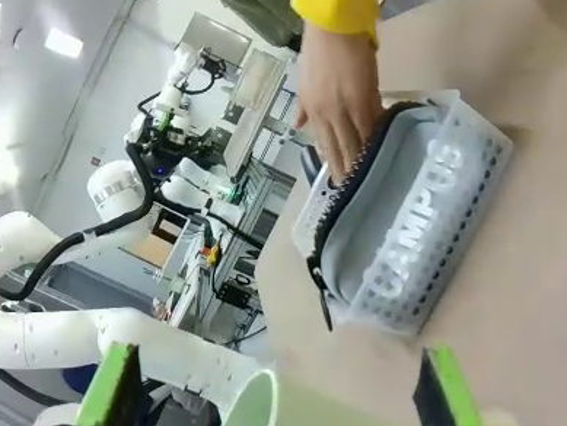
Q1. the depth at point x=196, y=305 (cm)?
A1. Around 246.3 cm.

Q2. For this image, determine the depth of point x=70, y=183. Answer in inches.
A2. 204.7 in from the camera.

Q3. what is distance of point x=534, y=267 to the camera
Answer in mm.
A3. 344 mm.

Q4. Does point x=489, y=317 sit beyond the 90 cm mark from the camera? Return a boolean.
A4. false

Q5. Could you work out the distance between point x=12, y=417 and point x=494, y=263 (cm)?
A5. Looks like 383.7 cm.

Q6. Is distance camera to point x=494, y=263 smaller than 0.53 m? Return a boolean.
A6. true

